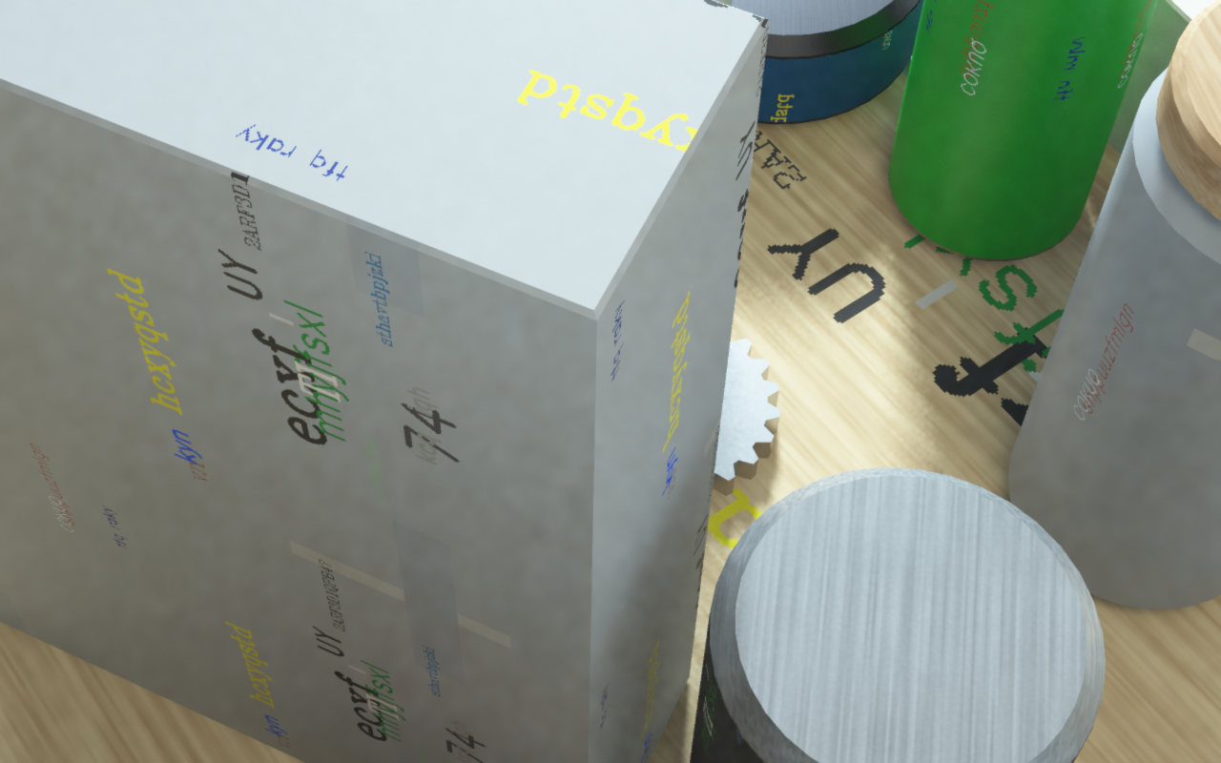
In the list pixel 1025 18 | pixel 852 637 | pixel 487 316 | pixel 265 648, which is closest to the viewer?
pixel 487 316

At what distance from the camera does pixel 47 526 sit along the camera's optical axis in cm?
38.7

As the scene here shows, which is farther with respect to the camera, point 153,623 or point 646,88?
point 153,623

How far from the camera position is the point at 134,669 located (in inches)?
17.16

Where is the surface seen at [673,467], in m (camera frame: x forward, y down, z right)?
(0.328, 0.015, 0.011)

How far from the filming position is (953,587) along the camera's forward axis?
1.070 ft

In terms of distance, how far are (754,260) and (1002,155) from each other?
7.3 centimetres

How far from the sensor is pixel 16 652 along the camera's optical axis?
0.45m

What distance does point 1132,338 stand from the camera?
385 mm

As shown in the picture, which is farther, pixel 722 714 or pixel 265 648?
pixel 265 648

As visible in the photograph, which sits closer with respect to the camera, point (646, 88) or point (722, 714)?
point (646, 88)

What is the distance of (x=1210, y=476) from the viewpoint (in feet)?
1.32

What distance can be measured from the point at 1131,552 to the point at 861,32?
0.16 meters

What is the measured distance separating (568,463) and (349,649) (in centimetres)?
11.1

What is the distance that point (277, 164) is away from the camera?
25.1 centimetres

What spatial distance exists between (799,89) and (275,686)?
0.22 metres

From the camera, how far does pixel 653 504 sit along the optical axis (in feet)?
1.06

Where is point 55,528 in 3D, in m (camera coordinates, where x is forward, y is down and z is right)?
(0.386, 0.029, -0.110)

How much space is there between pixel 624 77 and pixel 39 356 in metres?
0.12

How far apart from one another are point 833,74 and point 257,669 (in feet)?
0.75

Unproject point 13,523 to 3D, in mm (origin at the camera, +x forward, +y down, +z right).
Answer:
(394, 29, -121)

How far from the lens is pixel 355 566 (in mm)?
334

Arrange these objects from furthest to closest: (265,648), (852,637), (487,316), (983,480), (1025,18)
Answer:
1. (983,480)
2. (1025,18)
3. (265,648)
4. (852,637)
5. (487,316)
